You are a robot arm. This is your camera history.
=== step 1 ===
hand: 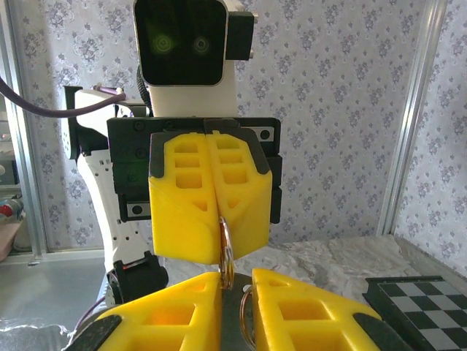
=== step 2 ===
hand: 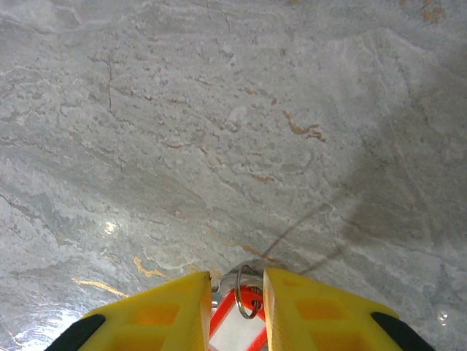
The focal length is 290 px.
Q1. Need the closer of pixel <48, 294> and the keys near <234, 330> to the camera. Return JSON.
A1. {"answer": "keys near <234, 330>"}

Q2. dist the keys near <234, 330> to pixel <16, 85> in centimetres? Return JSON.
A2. {"answer_cm": 14.4}

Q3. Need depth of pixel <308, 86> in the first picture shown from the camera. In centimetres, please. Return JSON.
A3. {"answer_cm": 76.3}

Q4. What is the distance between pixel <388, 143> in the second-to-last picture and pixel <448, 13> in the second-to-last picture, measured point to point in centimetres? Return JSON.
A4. {"answer_cm": 36.5}

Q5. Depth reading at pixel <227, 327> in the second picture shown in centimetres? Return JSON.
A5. {"answer_cm": 11.1}

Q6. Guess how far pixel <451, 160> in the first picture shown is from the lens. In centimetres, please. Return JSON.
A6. {"answer_cm": 74.7}

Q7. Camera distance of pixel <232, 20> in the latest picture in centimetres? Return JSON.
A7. {"answer_cm": 9.3}

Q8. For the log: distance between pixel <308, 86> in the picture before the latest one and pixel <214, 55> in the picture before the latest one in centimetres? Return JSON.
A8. {"answer_cm": 67.5}

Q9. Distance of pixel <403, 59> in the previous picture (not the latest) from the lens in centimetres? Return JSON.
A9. {"answer_cm": 80.1}

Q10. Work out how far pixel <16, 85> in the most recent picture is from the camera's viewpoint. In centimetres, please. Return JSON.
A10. {"answer_cm": 13.0}

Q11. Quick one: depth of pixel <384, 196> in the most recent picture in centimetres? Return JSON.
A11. {"answer_cm": 8.7}

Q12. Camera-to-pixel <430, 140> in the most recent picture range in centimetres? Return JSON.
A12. {"answer_cm": 8.1}

